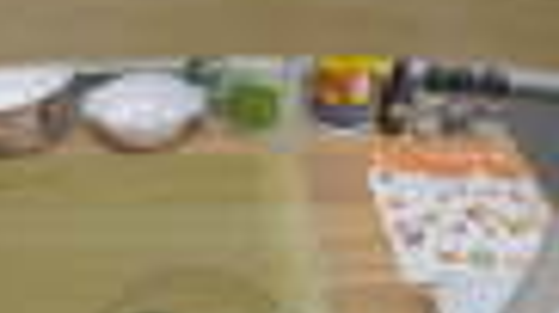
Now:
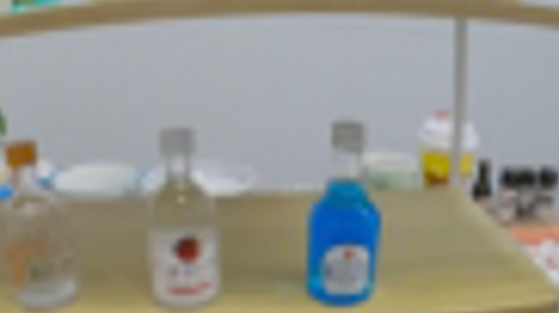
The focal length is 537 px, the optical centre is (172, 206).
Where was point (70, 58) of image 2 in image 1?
out of view
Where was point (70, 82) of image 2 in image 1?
out of view
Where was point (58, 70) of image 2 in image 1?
out of view
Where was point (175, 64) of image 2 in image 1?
out of view
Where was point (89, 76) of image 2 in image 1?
out of view
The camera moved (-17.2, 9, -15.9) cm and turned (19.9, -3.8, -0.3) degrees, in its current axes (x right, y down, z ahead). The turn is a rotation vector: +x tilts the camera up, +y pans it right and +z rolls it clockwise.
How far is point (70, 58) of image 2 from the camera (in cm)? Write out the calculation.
Same point in image 1: out of view, so can't triangulate
Depth by eye ≈ 205.7 cm
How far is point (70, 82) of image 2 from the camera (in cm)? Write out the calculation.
Same point in image 1: out of view, so can't triangulate
Depth by eye ≈ 209.5 cm
